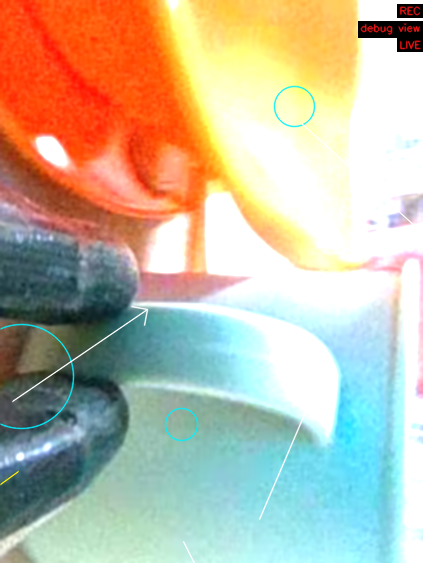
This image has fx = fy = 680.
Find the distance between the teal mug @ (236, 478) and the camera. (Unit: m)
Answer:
0.116
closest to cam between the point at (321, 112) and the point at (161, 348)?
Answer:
point at (161, 348)
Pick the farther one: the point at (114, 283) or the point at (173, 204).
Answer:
point at (173, 204)
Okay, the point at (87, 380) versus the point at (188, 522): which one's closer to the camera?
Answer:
point at (87, 380)
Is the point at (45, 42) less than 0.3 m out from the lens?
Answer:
Yes.
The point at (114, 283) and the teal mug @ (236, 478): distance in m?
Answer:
0.046
